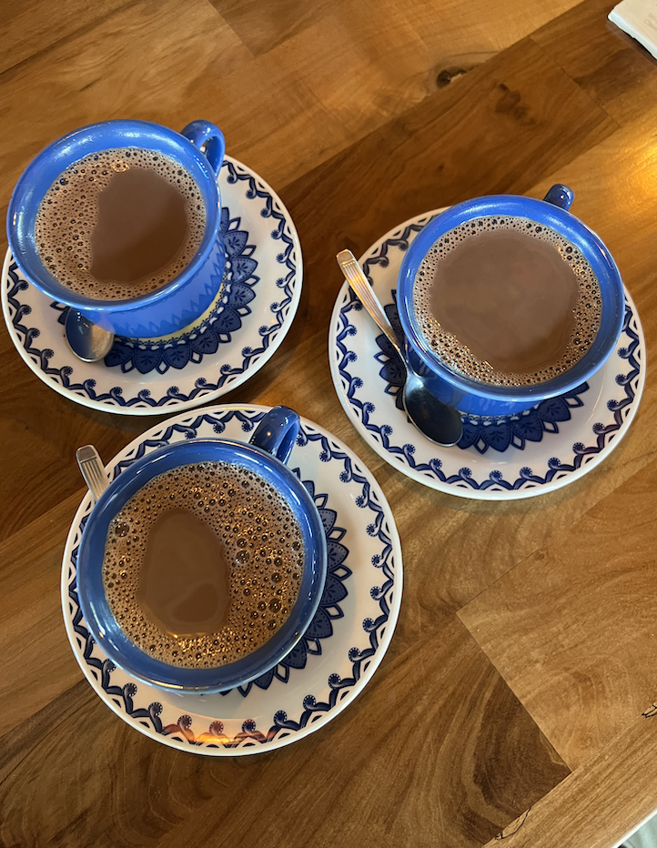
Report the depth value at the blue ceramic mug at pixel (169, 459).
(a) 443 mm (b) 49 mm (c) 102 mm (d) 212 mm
a
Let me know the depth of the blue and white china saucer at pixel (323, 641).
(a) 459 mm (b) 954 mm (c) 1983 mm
a
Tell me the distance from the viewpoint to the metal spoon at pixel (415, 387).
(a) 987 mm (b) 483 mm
b
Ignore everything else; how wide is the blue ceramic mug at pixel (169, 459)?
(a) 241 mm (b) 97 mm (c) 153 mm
b
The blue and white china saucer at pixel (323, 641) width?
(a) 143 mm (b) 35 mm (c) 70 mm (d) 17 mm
a
